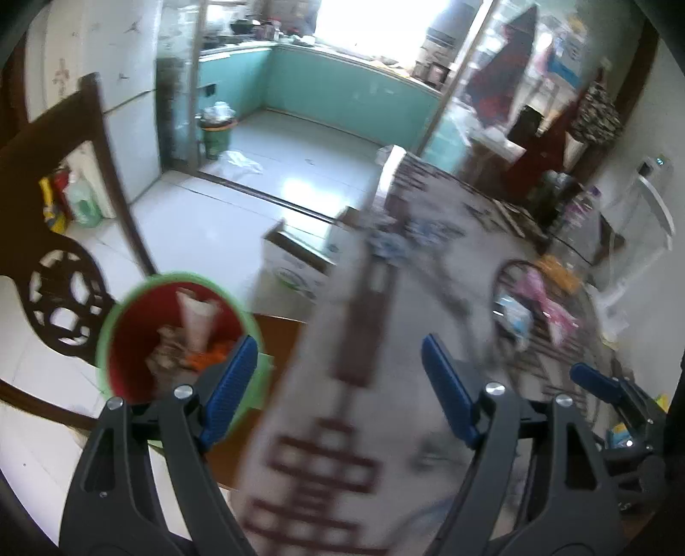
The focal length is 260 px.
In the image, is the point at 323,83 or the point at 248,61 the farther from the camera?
the point at 323,83

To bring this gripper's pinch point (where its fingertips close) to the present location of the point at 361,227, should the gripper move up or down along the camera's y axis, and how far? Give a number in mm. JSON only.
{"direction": "up", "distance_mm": 98}

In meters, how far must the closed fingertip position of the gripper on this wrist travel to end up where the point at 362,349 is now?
0.155

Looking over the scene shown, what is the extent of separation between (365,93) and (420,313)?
2.410 metres

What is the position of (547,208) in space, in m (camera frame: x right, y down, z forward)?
(0.975, -0.281, 0.941)

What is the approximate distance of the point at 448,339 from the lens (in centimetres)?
31.4

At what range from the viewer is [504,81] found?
25.61 inches

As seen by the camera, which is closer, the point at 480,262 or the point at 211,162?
the point at 480,262

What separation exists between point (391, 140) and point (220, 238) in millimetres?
1926

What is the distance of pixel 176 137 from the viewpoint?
1.268 meters

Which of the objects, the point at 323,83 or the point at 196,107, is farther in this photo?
the point at 323,83

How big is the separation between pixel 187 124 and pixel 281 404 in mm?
1620

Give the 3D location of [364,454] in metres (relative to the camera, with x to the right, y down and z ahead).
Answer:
(0.022, 0.178, 0.204)

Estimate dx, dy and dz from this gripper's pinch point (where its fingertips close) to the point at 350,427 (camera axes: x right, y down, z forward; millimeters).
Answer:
(9, 117, 88)

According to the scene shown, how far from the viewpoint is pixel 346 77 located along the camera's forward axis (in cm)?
196.3

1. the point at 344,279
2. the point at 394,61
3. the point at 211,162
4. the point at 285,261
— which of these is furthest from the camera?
the point at 394,61

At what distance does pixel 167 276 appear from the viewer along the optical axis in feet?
1.088

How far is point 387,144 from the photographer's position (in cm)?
239.7

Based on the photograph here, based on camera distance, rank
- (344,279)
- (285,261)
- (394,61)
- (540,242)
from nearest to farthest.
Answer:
(344,279) < (540,242) < (285,261) < (394,61)

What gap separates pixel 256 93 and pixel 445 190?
233.4 cm

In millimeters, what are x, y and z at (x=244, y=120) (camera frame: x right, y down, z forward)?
(-901, -1375, 2067)

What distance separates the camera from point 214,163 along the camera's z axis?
5.041 ft

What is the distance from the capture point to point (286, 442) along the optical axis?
19.8 centimetres

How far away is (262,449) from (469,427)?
210mm

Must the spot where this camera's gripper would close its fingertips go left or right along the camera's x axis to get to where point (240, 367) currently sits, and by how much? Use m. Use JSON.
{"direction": "left", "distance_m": 0.040}

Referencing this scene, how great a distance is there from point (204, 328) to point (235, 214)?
112.0 cm

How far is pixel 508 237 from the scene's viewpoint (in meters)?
0.544
